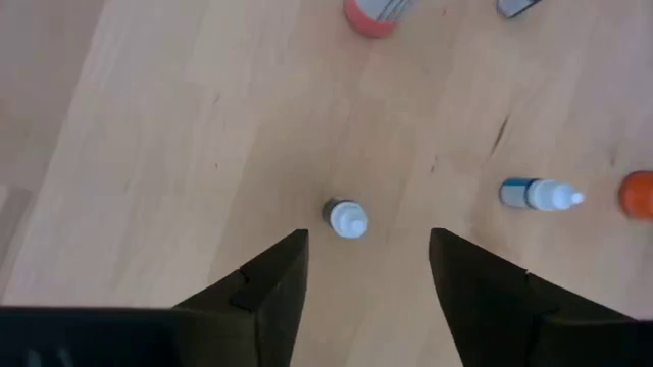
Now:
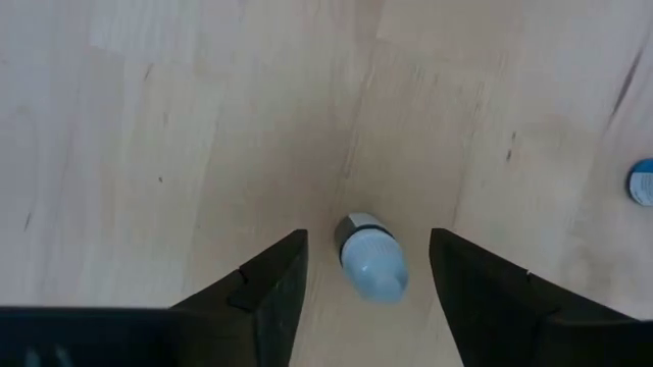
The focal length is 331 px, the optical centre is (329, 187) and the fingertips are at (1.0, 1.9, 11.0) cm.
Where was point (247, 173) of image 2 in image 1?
[270, 170]
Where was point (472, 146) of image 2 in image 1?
[411, 162]
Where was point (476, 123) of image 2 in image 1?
[414, 148]
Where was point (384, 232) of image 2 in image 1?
[357, 204]
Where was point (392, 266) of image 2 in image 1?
[361, 225]
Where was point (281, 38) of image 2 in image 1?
[299, 85]
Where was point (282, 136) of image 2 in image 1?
[294, 147]
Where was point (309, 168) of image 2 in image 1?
[310, 168]
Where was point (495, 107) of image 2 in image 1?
[425, 139]
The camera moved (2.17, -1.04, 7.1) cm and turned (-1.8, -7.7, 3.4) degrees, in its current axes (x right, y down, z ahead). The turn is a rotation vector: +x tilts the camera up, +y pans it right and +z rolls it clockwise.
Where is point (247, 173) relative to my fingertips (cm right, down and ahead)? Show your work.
Same point in image 1: (270, 170)
Lens distortion: small
Without the rotation = (270, 170) rotated by (1.8, 7.7, -3.4) degrees = (314, 162)
Disparity in x = 314 - 247 = 67 px
Pixels from centre = 314 - 329 = -15 px
Depth = (focal length * move right - pixels from centre * move ahead) / disparity = (331 * 2.17 - (-15) * 7.1) / 67 = (718.27 - (-106.5)) / 67 = 824.77 / 67 = 12.3 cm
Right of the camera = (x - centre x) * depth / focal length = (247 - 329) * 12.3 / 331 = -3.0 cm
Down from the camera = (y - centre y) * depth / focal length = (173 - 187) * 12.3 / 331 = -0.5 cm
From the fingertips = (right, down, depth) - fingertips = (-3.0, -0.5, 12.3) - (1.0, 1.9, 11.0) = (-4.0, -2.4, 1.3) cm
Would the fingertips close on that exact spot? no
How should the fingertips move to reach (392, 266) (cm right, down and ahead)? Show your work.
Same point in image 1: (361, 225)
Lens distortion: small
Without the rotation = (361, 225) rotated by (1.8, 7.7, -3.4) degrees = (409, 212)
Disparity in y = 212 - 266 = -54 px
Pixels from centre = 212 - 187 = 25 px
Depth = (focal length * move down - pixels from centre * move ahead) / disparity = (331 * (-1.04) - 25 * 7.1) / (-54) = (-344.24 - 177.5) / (-54) = -521.74 / (-54) = 9.7 cm
Right of the camera = (x - centre x) * depth / focal length = (392 - 329) * 9.7 / 331 = 1.8 cm
Down from the camera = (y - centre y) * depth / focal length = (266 - 187) * 9.7 / 331 = 2.3 cm
From the fingertips = (right, down, depth) - fingertips = (1.8, 2.3, 9.7) - (1.0, 1.9, 11.0) = (0.8, 0.4, -1.3) cm
Would the fingertips close on that exact spot? yes
